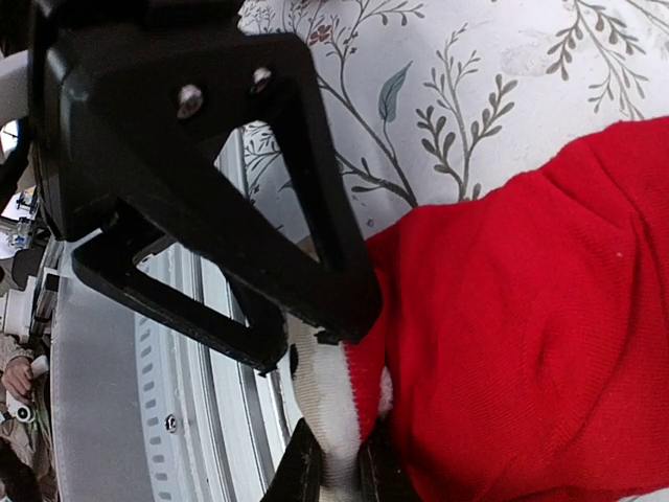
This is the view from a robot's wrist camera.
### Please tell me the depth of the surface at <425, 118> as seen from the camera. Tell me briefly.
The camera is separated from the surface at <425, 118> by 4.5 in.

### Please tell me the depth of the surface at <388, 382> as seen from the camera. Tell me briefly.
The camera is separated from the surface at <388, 382> by 3.6 in.

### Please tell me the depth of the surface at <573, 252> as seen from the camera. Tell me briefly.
The camera is separated from the surface at <573, 252> by 2.7 in.

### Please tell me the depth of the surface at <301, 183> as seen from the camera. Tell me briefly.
The camera is separated from the surface at <301, 183> by 3.5 in.

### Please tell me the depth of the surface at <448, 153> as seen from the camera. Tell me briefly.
The camera is separated from the surface at <448, 153> by 4.2 in.

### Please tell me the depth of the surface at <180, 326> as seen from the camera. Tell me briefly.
The camera is separated from the surface at <180, 326> by 4.0 in.

